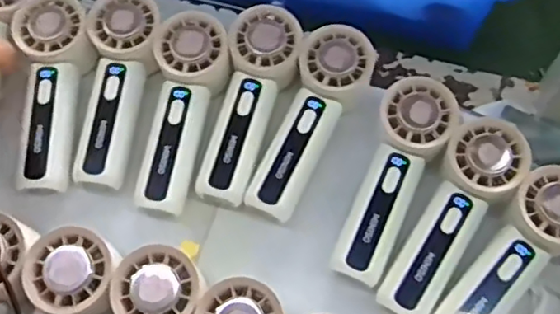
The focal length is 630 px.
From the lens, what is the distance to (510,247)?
0.44 m

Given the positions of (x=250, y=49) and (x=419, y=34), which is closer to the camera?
(x=250, y=49)

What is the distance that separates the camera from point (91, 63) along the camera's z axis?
0.50 meters

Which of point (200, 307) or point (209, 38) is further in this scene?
point (209, 38)

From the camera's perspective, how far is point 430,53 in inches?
22.46

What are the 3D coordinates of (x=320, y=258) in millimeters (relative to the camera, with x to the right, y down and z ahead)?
(31, 77, 477)

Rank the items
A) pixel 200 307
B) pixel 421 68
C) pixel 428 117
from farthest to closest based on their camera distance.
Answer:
pixel 421 68 → pixel 428 117 → pixel 200 307

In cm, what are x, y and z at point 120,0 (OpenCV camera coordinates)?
(-12.8, -12.6, 50.3)

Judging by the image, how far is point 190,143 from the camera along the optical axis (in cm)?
48.3

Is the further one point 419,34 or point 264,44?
point 419,34

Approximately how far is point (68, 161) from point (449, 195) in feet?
0.94

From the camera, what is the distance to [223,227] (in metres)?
0.48

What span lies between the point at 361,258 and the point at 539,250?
0.13m

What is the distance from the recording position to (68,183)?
0.48 metres

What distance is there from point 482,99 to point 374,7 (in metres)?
0.12

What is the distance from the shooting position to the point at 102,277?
418 mm

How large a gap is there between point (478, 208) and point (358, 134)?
10.6 centimetres

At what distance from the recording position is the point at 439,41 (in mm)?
565

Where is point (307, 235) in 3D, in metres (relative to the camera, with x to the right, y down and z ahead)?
(0.021, 0.060, 0.483)

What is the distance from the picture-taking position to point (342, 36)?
494 mm

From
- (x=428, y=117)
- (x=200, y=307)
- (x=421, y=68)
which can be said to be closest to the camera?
(x=200, y=307)

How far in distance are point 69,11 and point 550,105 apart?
396 mm

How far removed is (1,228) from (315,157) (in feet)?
0.74
